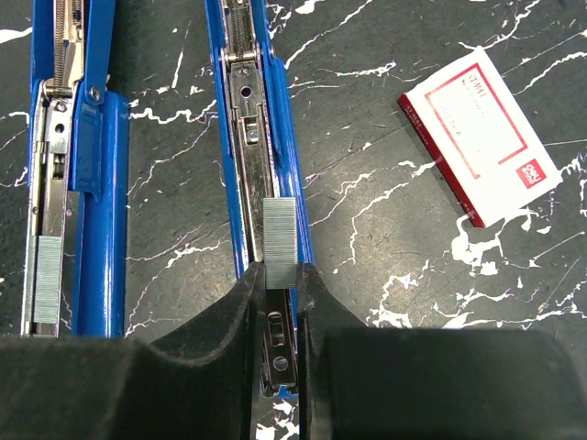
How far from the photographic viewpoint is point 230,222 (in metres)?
0.18

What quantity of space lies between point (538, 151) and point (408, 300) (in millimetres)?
85

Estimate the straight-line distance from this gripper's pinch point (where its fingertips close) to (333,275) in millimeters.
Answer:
41

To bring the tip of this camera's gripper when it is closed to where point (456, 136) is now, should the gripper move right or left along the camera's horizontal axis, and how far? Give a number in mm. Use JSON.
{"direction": "right", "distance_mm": 74}

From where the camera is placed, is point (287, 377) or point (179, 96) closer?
point (287, 377)

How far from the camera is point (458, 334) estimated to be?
0.03 m

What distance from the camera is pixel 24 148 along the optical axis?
19.1 cm

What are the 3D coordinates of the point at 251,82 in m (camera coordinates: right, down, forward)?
(-0.016, -0.054, 0.157)

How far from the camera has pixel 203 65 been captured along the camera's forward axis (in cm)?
18.6

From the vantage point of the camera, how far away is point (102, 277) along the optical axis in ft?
0.58

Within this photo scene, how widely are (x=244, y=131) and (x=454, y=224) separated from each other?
0.335 ft

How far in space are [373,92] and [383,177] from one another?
0.129 ft

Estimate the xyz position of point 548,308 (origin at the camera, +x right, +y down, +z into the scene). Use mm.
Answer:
(117, 40, 177)

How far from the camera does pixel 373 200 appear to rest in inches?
7.14

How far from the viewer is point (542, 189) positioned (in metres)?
0.17

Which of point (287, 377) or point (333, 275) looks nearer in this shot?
point (287, 377)

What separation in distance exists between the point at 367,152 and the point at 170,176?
0.09 metres

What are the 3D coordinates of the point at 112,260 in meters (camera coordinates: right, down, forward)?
(-0.082, 0.018, 0.180)

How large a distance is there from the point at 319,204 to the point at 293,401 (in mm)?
92

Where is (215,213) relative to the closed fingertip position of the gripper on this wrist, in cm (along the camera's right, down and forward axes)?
(-3.1, -2.2, 3.6)

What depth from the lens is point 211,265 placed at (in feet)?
0.61

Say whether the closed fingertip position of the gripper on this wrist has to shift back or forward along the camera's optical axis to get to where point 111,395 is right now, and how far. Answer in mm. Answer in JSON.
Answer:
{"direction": "back", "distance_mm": 116}

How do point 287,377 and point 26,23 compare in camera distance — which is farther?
point 26,23

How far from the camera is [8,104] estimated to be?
0.628 ft

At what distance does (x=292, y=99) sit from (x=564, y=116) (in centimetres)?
12.4
